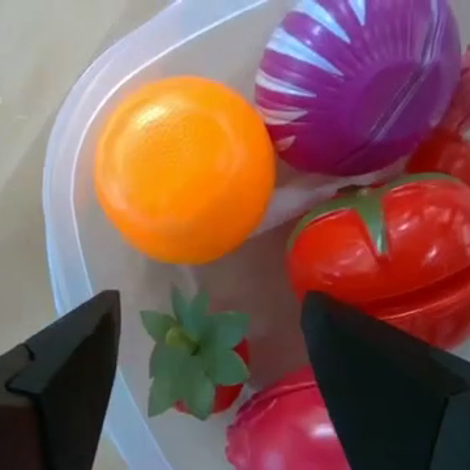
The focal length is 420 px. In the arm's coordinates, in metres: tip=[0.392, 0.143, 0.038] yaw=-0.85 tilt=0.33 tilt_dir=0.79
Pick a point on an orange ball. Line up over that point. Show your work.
Orange ball: at (186, 154)
Where the gripper would land: (214, 291)
Gap right in the image ≈ -0.010 m
Gap up in the image ≈ 0.039 m
Image right, in the arm's axes = (cos(yaw), sin(yaw)) = (cos(-0.85), sin(-0.85)) = (0.660, -0.751)
Image up, in the arm's axes = (-sin(yaw), cos(yaw)) = (0.751, 0.660)
Move = gap right · image right + gap up · image up = -0.010 · (0.660, -0.751) + 0.039 · (0.751, 0.660) = (0.023, 0.033) m
Goal = tip + move = (0.392, 0.143) + (0.023, 0.033) = (0.415, 0.176) m
Distance to move = √(0.023² + 0.033²) = 0.040 m
Already lined up (within 0.02 m)? 0.040 ≥ 0.02, so no
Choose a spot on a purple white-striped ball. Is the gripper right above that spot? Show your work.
Purple white-striped ball: at (359, 71)
Where the gripper would land: (214, 291)
Gap right in the image ≈ 0.030 m
Gap up in the image ≈ 0.057 m
Image right, in the arm's axes = (cos(yaw), sin(yaw)) = (cos(-0.85), sin(-0.85)) = (0.660, -0.751)
Image up, in the arm's axes = (-sin(yaw), cos(yaw)) = (0.751, 0.660)
Move = gap right · image right + gap up · image up = 0.030 · (0.660, -0.751) + 0.057 · (0.751, 0.660) = (0.063, 0.015) m
Goal = tip + move = (0.392, 0.143) + (0.063, 0.015) = (0.455, 0.158) m
Distance to move = √(0.063² + 0.015²) = 0.065 m
Lined up (within 0.02 m)? 0.065 ≥ 0.02, so no
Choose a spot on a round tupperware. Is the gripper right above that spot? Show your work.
Round tupperware: at (203, 38)
Where the gripper would land: (214, 291)
Gap right in the image ≈ -0.003 m
Gap up in the image ≈ 0.087 m
Image right, in the arm's axes = (cos(yaw), sin(yaw)) = (cos(-0.85), sin(-0.85)) = (0.660, -0.751)
Image up, in the arm's axes = (-sin(yaw), cos(yaw)) = (0.751, 0.660)
Move = gap right · image right + gap up · image up = -0.003 · (0.660, -0.751) + 0.087 · (0.751, 0.660) = (0.063, 0.060) m
Goal = tip + move = (0.392, 0.143) + (0.063, 0.060) = (0.455, 0.203) m
Distance to move = √(0.063² + 0.060²) = 0.087 m
Lined up (within 0.02 m)? 0.087 ≥ 0.02, so no
